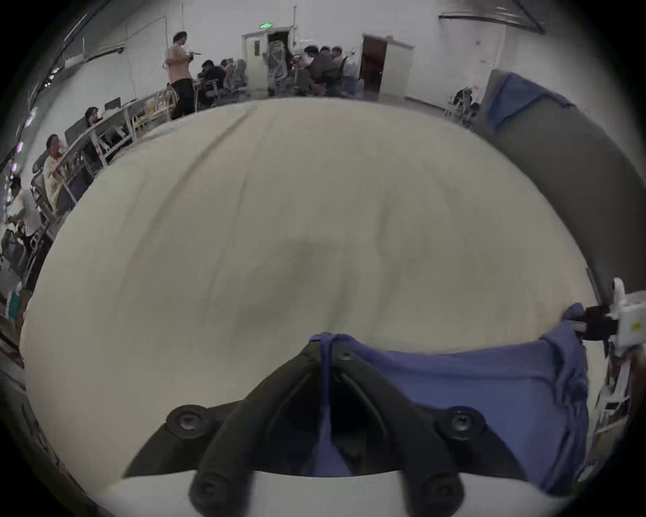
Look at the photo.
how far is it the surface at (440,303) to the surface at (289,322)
roughly 14.8 cm
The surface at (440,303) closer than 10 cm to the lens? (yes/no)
no
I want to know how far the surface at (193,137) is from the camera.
roughly 40.6 cm
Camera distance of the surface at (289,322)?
roughly 15.5 cm
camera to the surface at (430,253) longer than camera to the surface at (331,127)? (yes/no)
no
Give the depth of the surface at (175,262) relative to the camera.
roughly 17.9 cm
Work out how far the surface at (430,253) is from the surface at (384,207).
roughly 8.6 cm
